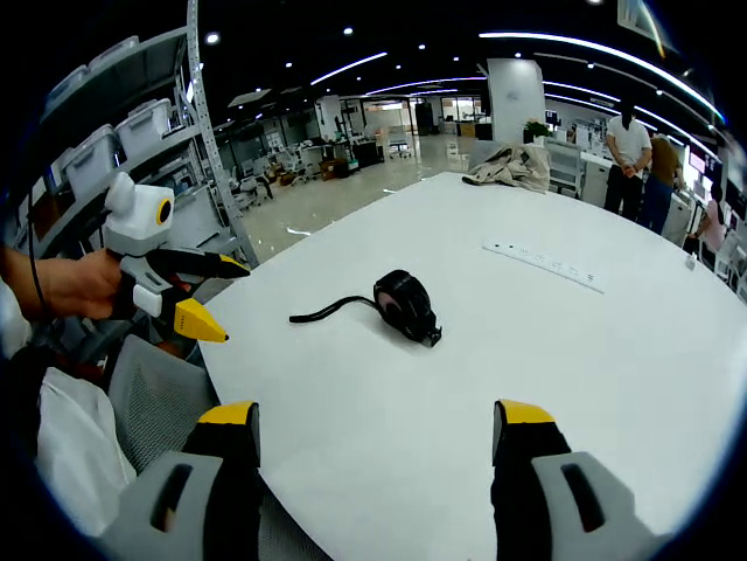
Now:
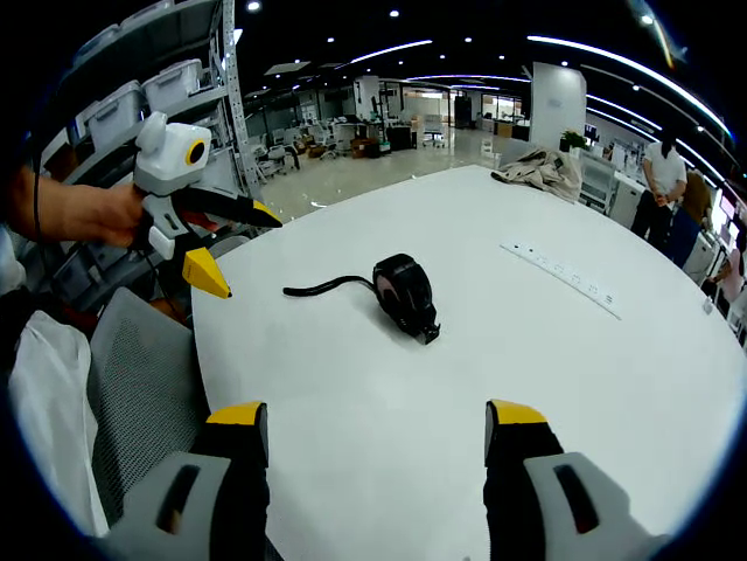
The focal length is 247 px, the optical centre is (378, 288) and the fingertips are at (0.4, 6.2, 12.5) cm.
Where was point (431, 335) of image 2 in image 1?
[435, 338]
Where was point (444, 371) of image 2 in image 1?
[449, 371]
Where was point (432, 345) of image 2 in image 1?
[437, 347]
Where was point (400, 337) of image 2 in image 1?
[407, 344]
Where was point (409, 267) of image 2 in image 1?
[406, 280]
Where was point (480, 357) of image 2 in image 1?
[481, 351]
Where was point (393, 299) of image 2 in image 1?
[396, 311]
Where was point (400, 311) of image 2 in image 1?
[404, 321]
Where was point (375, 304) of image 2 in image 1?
[378, 319]
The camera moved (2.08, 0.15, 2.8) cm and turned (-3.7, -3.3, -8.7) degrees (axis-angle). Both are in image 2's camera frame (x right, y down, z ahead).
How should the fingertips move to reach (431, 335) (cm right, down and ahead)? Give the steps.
Match in image 1: (435, 338)
Lens distortion: small
Without the rotation = (435, 338) rotated by (3.7, 3.3, 8.7) degrees = (442, 331)
Disparity in x = 442 - 431 = 11 px
Pixels from centre = 442 - 378 = 64 px
Depth = (focal length * move right - pixels from centre * move ahead) / disparity = (247 * 2.08 - 64 * 2.8) / 11 = (513.76 - 179.2) / 11 = 334.56 / 11 = 30.4 cm
Right of the camera ≈ 6.8 cm
Down from the camera ≈ 6.0 cm
Offset = (right, down, depth) - fingertips = (6.8, 6.0, 30.4) - (0.4, 6.2, 12.5) = (6.4, -0.2, 17.9) cm
Between the fingers? no
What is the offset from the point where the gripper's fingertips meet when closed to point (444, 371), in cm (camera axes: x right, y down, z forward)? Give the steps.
Match in image 1: (449, 371)
Lens distortion: too large to triangulate
Depth ≈ 27.1 cm
Right of the camera ≈ 7.7 cm
Down from the camera ≈ 9.6 cm
Offset = (right, down, depth) - fingertips = (7.7, 9.6, 27.1) - (0.4, 6.2, 12.5) = (7.3, 3.4, 14.6) cm
Between the fingers? no
